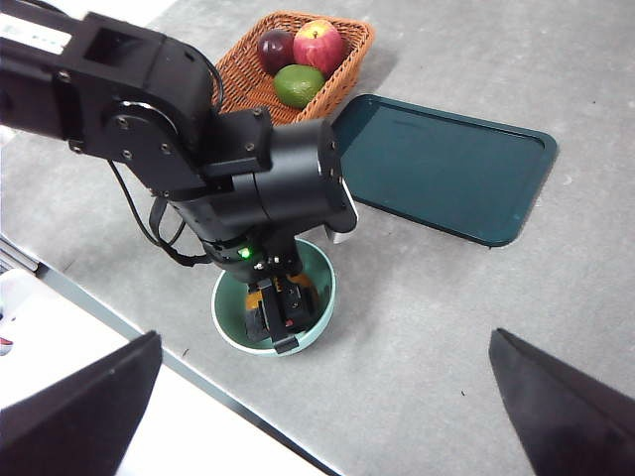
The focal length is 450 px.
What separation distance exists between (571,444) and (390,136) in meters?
0.507

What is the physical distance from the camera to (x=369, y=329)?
434mm

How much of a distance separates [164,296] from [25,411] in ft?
1.463

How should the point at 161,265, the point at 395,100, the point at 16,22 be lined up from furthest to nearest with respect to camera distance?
the point at 395,100 → the point at 161,265 → the point at 16,22

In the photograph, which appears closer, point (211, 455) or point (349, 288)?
point (211, 455)

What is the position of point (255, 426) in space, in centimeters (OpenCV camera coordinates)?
(-6.4, 17.4, 40.9)

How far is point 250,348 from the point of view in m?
0.394

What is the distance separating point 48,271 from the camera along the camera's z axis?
57.0 centimetres

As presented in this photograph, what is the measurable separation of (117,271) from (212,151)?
35.1 centimetres

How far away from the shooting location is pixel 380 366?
0.412 m

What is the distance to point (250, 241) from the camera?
0.322 metres

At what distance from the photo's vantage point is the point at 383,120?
58.4 centimetres

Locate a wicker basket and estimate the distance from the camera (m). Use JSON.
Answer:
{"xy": [249, 80], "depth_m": 0.664}

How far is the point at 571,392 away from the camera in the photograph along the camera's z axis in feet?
0.285

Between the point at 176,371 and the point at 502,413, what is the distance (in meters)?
0.309

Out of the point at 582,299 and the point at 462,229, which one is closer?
the point at 582,299

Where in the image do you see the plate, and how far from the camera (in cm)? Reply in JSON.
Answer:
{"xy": [442, 169], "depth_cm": 52.0}

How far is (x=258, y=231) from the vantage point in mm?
321

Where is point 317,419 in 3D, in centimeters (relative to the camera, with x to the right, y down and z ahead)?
(-0.7, 16.3, 39.8)
